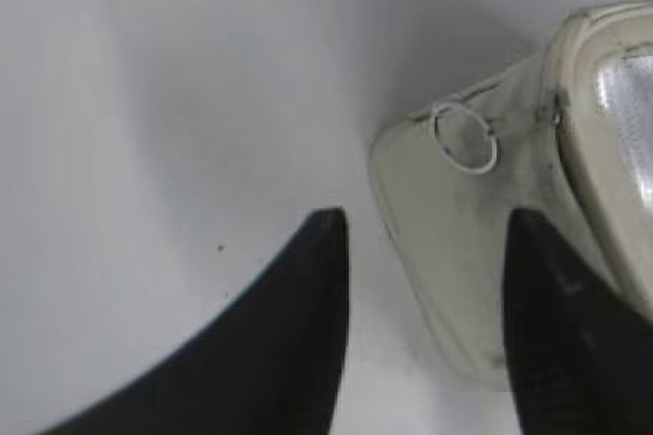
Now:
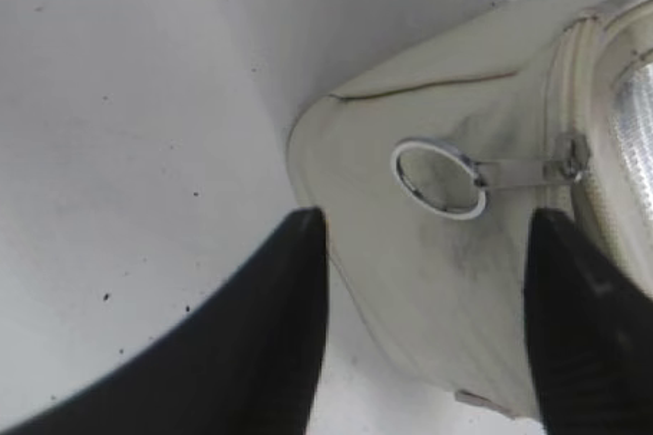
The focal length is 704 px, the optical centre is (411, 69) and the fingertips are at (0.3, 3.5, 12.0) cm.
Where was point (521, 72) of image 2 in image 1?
[530, 57]
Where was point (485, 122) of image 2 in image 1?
[503, 92]
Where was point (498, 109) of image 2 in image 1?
[513, 79]
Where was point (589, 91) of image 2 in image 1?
[573, 60]
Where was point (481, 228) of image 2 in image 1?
[497, 179]
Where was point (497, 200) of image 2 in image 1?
[506, 150]
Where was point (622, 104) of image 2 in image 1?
[608, 81]
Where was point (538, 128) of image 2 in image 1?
[535, 88]
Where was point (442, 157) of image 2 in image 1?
[467, 117]
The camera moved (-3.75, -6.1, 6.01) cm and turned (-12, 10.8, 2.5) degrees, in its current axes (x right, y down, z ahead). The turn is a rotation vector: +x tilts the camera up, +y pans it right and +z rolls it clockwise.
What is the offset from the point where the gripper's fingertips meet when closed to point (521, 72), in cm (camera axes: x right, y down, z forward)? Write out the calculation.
Match in image 1: (530, 57)
Lens distortion: small
Without the rotation = (530, 57) rotated by (12, -10.8, -2.5) degrees = (393, -95)
Shift in y = -95 − 72 = -167 px
Pixels from centre = -95 − 69 = -164 px
Depth = (focal length × move down − pixels from centre × move ahead) / shift = (704 × (-6.1) − (-164) × 6.01) / (-167) = (-4294.4 − (-985.64)) / (-167) = -3308.76 / (-167) = 19.8 cm
Right of the camera = (x − centre x) × depth / focal length = (521 − 411) × 19.8 / 704 = 3.1 cm
Down from the camera = (y − centre y) × depth / focal length = (72 − 69) × 19.8 / 704 = 0.1 cm
From the fingertips = (right, down, depth) − fingertips = (3.1, 0.1, 19.8) − (0.3, 3.5, 12.0) = (2.8, -3.4, 7.8) cm
Between the fingers? no
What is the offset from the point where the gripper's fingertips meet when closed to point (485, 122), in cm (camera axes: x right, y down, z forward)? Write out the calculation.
Match in image 1: (503, 92)
Lens distortion: small
Without the rotation = (503, 92) rotated by (12, -10.8, -2.5) degrees = (367, -58)
Shift in y = -58 − 122 = -180 px
Pixels from centre = -58 − 69 = -127 px
Depth = (focal length × move down − pixels from centre × move ahead) / shift = (704 × (-6.1) − (-127) × 6.01) / (-180) = (-4294.4 − (-763.27)) / (-180) = -3531.13 / (-180) = 19.6 cm
Right of the camera = (x − centre x) × depth / focal length = (485 − 411) × 19.6 / 704 = 2.1 cm
Down from the camera = (y − centre y) × depth / focal length = (122 − 69) × 19.6 / 704 = 1.5 cm
From the fingertips = (right, down, depth) − fingertips = (2.1, 1.5, 19.6) − (0.3, 3.5, 12.0) = (1.8, -2.0, 7.6) cm
Between the fingers? no
